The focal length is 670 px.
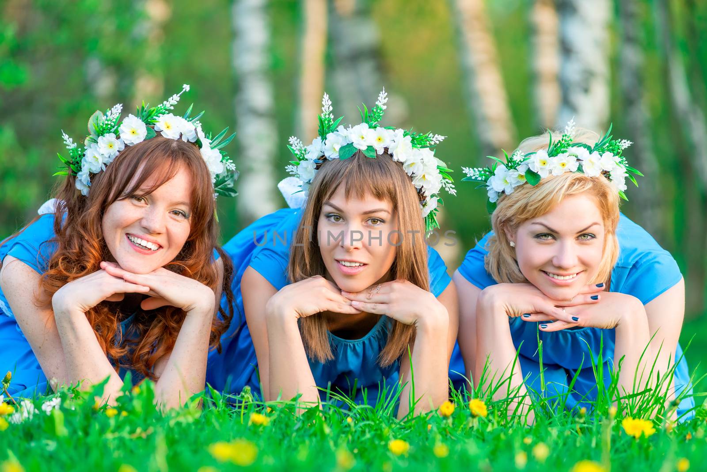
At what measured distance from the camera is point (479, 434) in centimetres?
236

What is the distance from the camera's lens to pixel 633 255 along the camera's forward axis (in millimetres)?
3311

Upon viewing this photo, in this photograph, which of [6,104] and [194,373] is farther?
[6,104]

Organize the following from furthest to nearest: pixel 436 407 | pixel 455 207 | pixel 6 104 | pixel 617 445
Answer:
1. pixel 455 207
2. pixel 6 104
3. pixel 436 407
4. pixel 617 445

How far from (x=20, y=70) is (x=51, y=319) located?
4.00 m

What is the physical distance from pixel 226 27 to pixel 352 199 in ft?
51.9

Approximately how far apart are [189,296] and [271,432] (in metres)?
0.95

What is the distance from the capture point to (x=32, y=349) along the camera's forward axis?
3318 mm

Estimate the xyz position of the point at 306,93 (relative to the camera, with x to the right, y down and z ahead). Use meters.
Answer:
(-0.82, -2.50, 11.72)

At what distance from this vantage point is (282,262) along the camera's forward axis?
3.33m

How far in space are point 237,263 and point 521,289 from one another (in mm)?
1714

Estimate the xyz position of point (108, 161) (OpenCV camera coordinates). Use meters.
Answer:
(-1.16, -0.35, 3.16)

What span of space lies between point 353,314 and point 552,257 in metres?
0.98

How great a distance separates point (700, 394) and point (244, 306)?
206cm

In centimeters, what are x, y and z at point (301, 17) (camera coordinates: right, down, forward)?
(-93, -393, 1196)

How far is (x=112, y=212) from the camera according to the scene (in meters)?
3.04

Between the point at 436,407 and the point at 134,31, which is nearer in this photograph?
the point at 436,407

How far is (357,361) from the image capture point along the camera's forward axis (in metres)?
3.28

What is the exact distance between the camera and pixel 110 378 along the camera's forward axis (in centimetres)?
290

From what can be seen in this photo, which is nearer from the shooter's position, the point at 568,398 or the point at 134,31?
the point at 568,398

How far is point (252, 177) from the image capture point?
8391 mm

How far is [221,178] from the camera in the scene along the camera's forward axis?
3574mm

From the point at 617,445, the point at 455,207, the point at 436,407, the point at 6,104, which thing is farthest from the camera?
the point at 455,207
